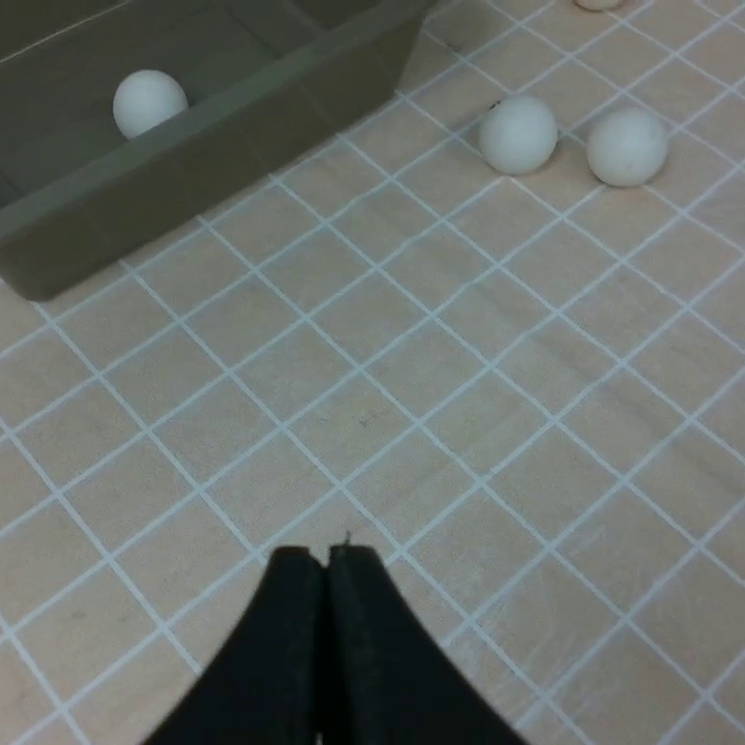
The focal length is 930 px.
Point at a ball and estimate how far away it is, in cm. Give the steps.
Location: (518, 127)
Endpoints: (480, 148), (556, 122)
Size in pixels = sqrt((556 - 480)^2 + (148 - 122)^2) = 80 px
Physical size: about 3.9 cm
Depth = focal length * physical size / size in pixels = 930 * 3.9 / 80 = 45.3 cm
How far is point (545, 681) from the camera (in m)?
0.363
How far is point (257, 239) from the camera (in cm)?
48.2
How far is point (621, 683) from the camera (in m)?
0.363
